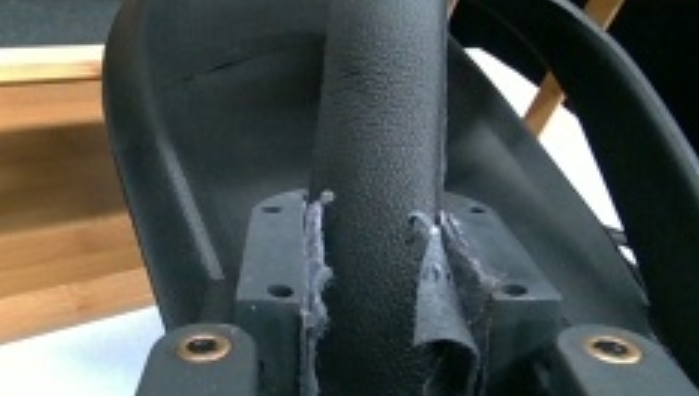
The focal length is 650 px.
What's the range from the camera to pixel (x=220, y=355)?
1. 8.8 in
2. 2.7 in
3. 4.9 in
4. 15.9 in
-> 2.
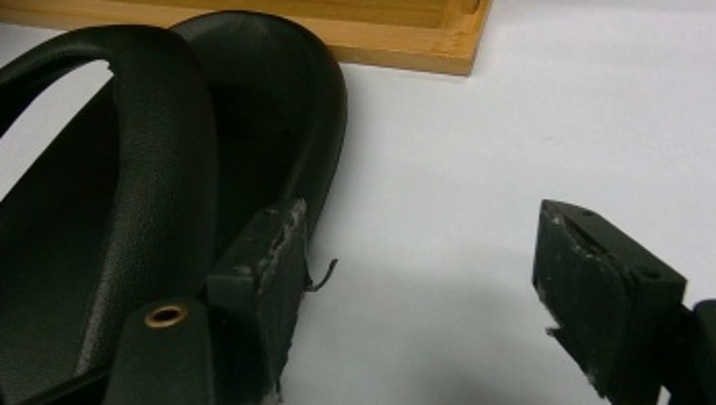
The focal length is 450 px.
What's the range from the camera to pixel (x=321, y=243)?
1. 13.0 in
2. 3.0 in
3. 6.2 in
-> 3.
